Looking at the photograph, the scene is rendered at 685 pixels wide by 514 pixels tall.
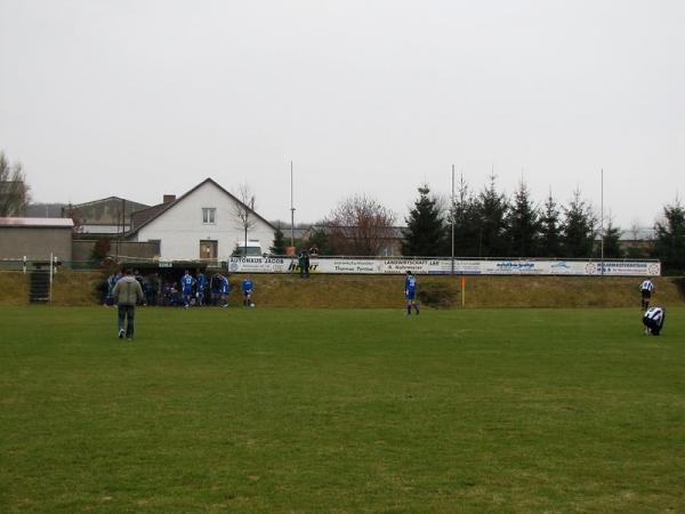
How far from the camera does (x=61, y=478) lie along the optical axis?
8.02 metres

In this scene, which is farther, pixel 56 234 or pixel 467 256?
pixel 467 256

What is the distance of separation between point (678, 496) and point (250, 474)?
12.8 ft

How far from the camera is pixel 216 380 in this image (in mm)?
14594

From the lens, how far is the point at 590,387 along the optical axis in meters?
14.1

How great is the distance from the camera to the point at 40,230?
56.3m

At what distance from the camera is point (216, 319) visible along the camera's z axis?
3272cm

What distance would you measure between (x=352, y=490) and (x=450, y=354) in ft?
39.2

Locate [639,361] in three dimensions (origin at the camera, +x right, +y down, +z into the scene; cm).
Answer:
(629, 221, 1808)

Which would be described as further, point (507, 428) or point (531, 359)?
point (531, 359)

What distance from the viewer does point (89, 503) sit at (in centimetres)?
723

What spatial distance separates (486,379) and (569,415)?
3560 mm

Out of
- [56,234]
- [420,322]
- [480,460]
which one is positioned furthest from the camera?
[56,234]

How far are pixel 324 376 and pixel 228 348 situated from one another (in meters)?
5.66

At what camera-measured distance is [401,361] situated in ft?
58.7

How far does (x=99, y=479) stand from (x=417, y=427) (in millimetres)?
4037

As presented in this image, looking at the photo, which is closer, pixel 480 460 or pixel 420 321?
pixel 480 460

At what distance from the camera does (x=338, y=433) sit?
1009 centimetres

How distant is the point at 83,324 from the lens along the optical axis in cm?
2852

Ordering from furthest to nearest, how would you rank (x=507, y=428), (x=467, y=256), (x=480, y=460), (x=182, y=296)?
(x=467, y=256)
(x=182, y=296)
(x=507, y=428)
(x=480, y=460)

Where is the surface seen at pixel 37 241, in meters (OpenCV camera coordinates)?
(-20.12, -1.02, 56.28)

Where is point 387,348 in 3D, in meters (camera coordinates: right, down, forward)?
(1.09, 2.22, 20.66)

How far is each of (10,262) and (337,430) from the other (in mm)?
46887
